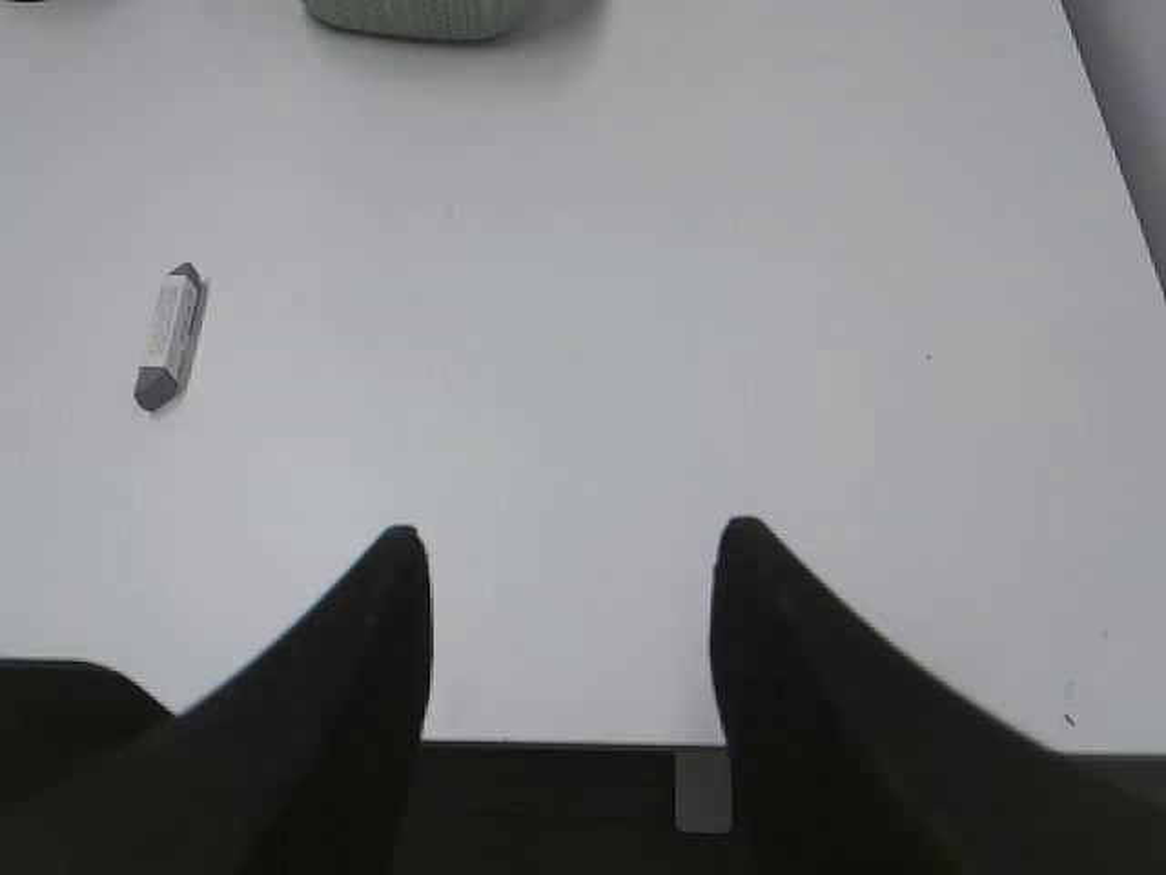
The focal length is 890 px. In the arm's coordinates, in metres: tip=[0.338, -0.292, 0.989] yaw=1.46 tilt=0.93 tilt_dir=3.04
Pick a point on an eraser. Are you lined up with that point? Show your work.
Eraser: at (164, 374)
Where the gripper would land if lowered vertically: (574, 780)
Error right in the image: about -0.159 m
Error up in the image: about 0.148 m
Image right, in the arm's axes = (cos(yaw), sin(yaw)) = (cos(1.46), sin(1.46)) = (0.111, 0.994)
Image up, in the arm's axes = (-sin(yaw), cos(yaw)) = (-0.994, 0.111)
Move = error right * image right + error up * image up = -0.159 * (0.111, 0.994) + 0.148 * (-0.994, 0.111) = (-0.165, -0.142) m
Target = tip + move = (0.338, -0.292) + (-0.165, -0.142) = (0.173, -0.434) m
Distance to move = sqrt((-0.165)^2 + (-0.142)^2) = 0.218 m
Lined up (within 0.02 m)? 0.218 >= 0.02, so no
